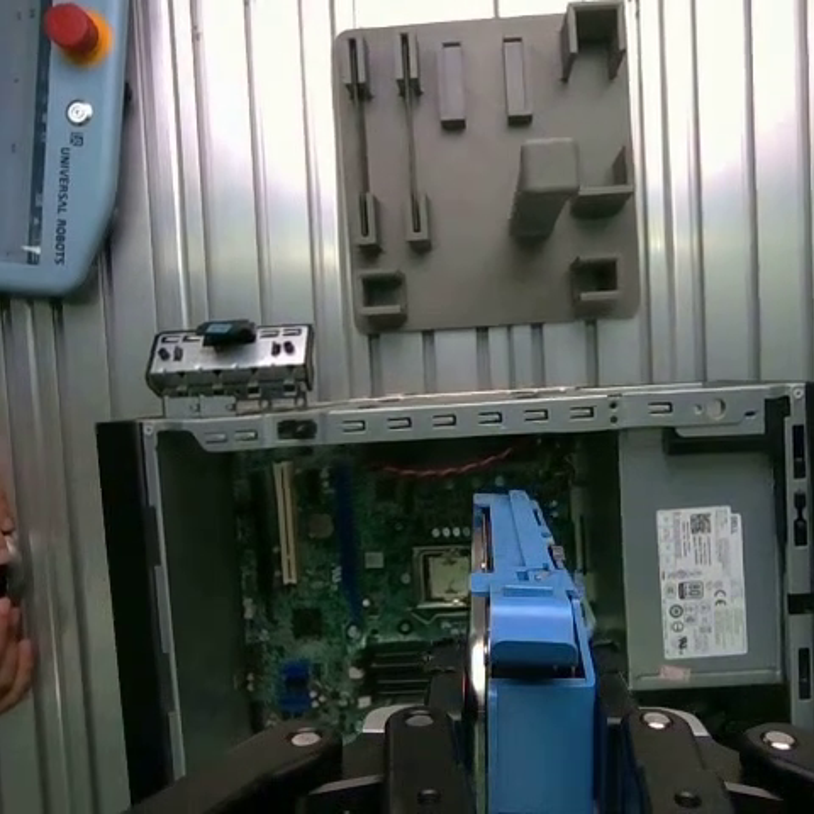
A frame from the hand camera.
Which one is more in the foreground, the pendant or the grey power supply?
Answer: the grey power supply
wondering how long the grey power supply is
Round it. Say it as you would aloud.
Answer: twelve centimetres
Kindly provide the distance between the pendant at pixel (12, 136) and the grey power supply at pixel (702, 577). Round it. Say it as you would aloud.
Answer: fifty-three centimetres
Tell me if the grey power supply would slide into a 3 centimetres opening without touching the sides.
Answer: no
